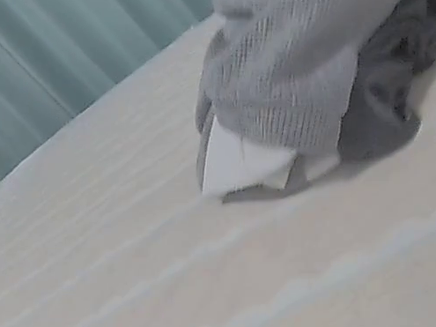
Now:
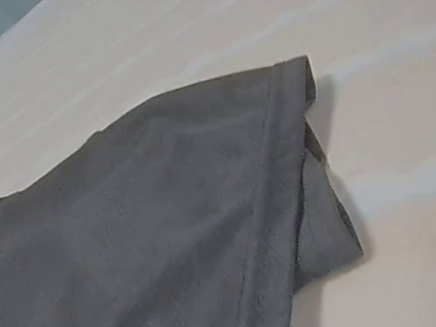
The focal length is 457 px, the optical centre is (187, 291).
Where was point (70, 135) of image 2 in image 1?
out of view
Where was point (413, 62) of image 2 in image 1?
out of view
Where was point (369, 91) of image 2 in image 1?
out of view
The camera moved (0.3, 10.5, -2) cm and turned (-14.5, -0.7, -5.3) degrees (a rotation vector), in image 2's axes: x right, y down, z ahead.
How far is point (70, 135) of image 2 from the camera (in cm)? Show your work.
In image 1: out of view, so can't triangulate
Depth ≈ 33.3 cm
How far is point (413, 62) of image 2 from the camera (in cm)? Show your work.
In image 1: out of view, so can't triangulate
Depth ≈ 15.6 cm
